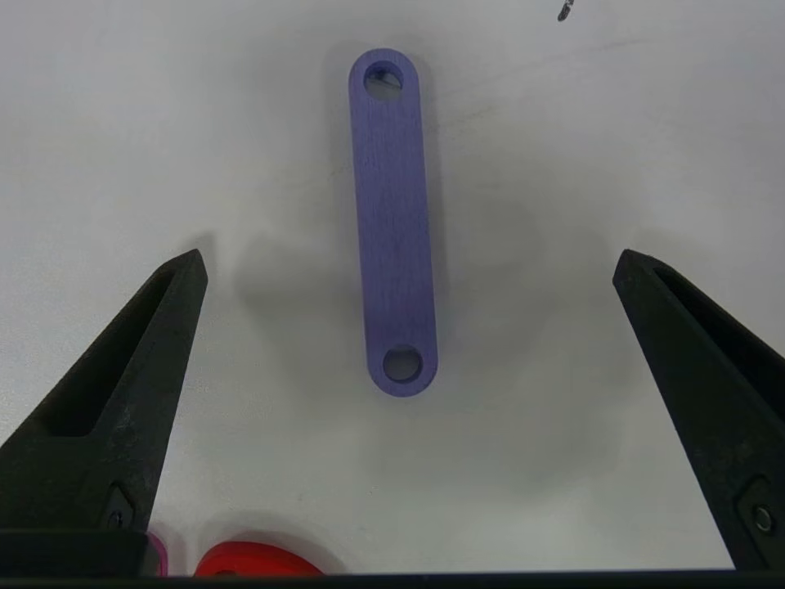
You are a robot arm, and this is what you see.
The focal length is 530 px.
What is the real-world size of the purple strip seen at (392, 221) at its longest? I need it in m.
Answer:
Probably 0.088 meters.
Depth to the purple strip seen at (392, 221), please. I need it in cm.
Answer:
It's 13.2 centimeters away.
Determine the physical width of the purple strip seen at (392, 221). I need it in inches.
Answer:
That'd be about 0.7 inches.
